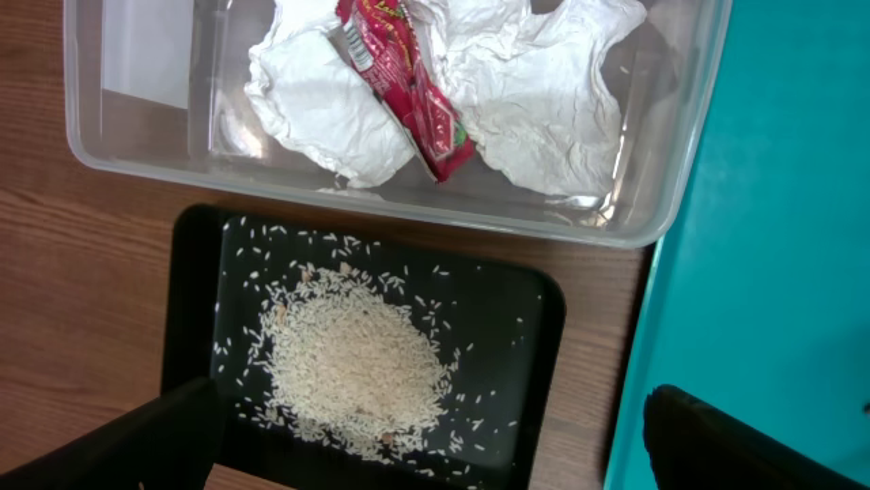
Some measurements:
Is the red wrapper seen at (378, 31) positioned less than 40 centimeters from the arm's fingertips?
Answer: yes
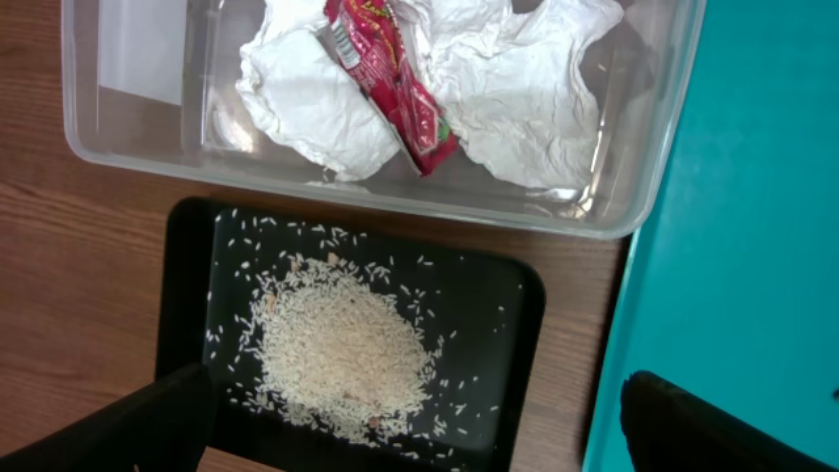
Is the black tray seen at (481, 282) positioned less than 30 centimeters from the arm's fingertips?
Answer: yes
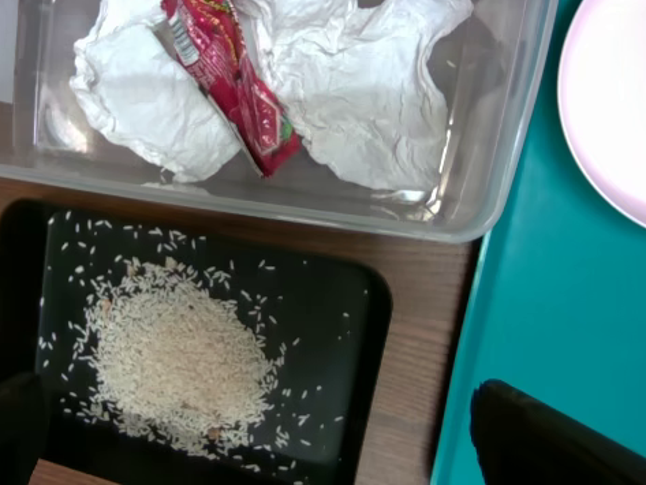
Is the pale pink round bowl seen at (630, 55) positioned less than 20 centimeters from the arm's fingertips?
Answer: no
